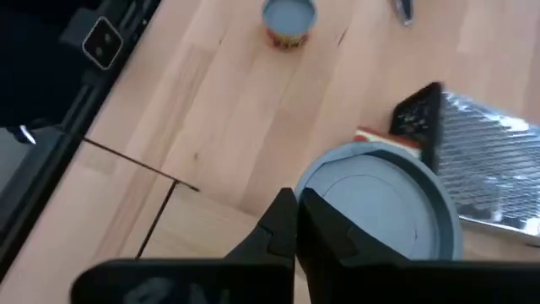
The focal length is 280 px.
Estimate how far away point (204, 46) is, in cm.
33.6
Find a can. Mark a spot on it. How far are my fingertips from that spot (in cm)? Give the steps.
Where the fingertips would meet: pixel (296, 197), depth: about 10.9 cm
Can: pixel (289, 15), depth: about 31.8 cm
Forward = object depth - fingertip depth = 31.8 - 10.9 = 20.9 cm
Right of the fingertips: about 1.3 cm
Down from the fingertips: about -17.6 cm
Straight-line distance = sqrt(forward^2 + right^2 + down^2) = sqrt(20.9^2 + 1.3^2 + (-17.6)^2) = 27.4 cm
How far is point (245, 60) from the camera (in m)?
0.335
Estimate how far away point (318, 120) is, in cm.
32.4
